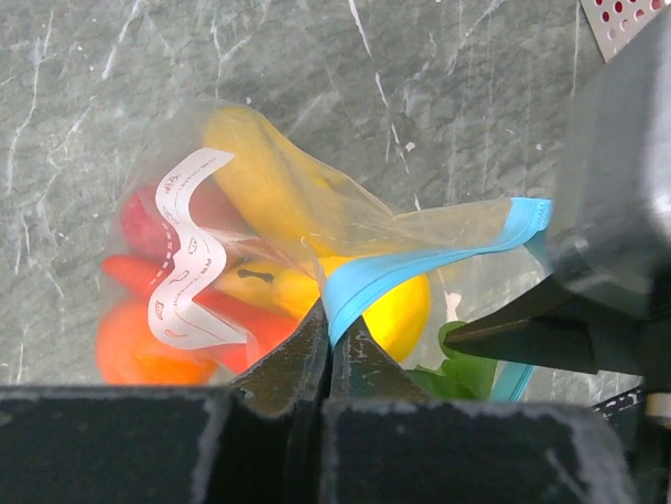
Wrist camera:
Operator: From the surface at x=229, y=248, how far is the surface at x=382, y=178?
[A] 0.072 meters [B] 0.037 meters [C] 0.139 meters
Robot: C
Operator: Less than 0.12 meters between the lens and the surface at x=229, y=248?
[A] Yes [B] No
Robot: B
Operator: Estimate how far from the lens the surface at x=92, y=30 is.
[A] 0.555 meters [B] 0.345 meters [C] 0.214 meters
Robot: B
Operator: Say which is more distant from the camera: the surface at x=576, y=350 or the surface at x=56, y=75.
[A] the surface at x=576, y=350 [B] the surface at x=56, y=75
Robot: B
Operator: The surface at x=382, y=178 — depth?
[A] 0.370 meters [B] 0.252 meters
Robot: A
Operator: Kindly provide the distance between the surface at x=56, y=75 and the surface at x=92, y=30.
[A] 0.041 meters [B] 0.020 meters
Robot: A
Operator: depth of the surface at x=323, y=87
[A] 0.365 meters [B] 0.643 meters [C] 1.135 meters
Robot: A
